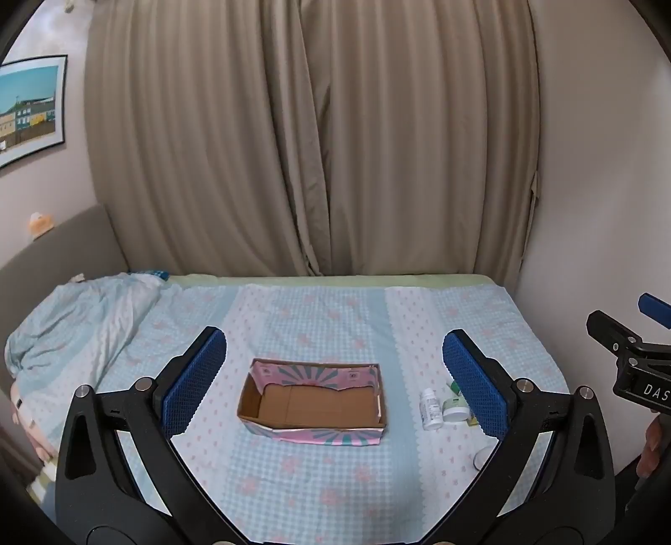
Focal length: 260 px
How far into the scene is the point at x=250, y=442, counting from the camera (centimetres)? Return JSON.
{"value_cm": 46.6}

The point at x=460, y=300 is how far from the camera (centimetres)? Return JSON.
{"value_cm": 88.3}

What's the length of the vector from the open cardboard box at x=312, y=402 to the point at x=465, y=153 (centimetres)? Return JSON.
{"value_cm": 97.6}

